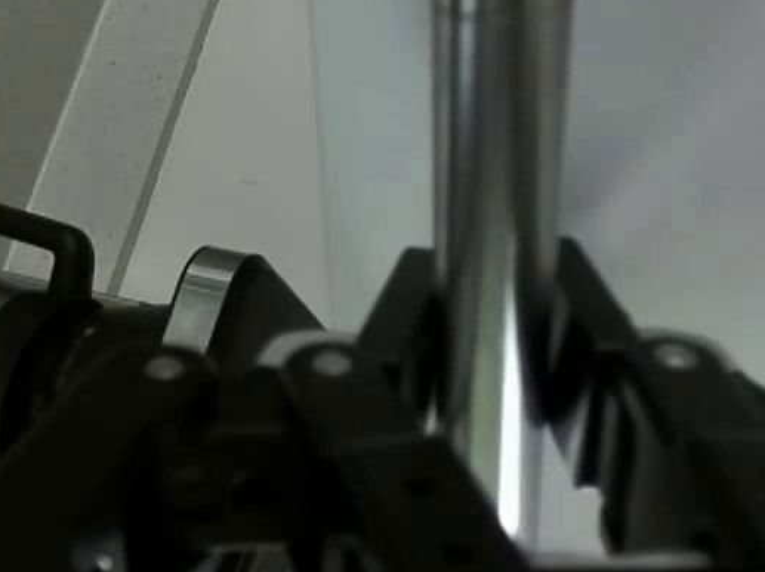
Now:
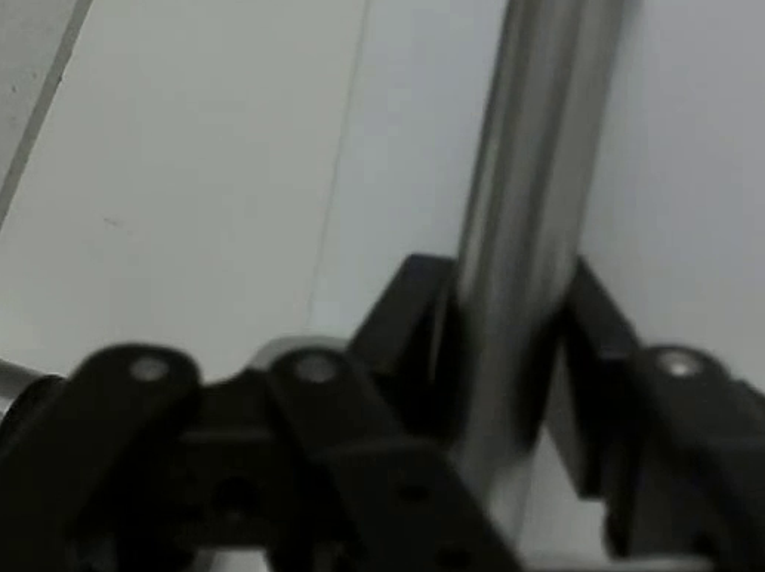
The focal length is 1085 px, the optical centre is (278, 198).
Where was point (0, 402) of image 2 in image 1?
[223, 275]
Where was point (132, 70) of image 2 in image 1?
[258, 57]
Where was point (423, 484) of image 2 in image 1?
on the gripper
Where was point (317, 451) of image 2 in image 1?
on the gripper
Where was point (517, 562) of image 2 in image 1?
on the gripper
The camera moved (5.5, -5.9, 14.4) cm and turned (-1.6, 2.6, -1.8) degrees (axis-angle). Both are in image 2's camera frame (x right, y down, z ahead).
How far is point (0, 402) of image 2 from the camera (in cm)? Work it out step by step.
Match in image 1: (223, 275)
Lens distortion: small
Without the rotation = (223, 275) rotated by (1.6, -2.6, 1.8) degrees = (172, 242)
Shift in x = 172 − 0 = 172 px
Pixels from centre = 172 − 278 = -106 px
Depth = (focal length × move right − pixels from centre × move ahead) ÷ shift = (1085 × 5.5 − (-106) × 14.4) ÷ 172 = (5967.5 − (-1526.4)) ÷ 172 = 7493.9 ÷ 172 = 43.6 cm
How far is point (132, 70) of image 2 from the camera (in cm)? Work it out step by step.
Match in image 1: (258, 57)
Lens distortion: small
Without the rotation = (258, 57) rotated by (1.6, -2.6, 1.8) degrees = (213, 24)
Shift in x = 213 − 132 = 81 px
Pixels from centre = 213 − 278 = -65 px
Depth = (focal length × move right − pixels from centre × move ahead) ÷ shift = (1085 × 5.5 − (-65) × 14.4) ÷ 81 = (5967.5 − (-936)) ÷ 81 = 6903.5 ÷ 81 = 85.2 cm
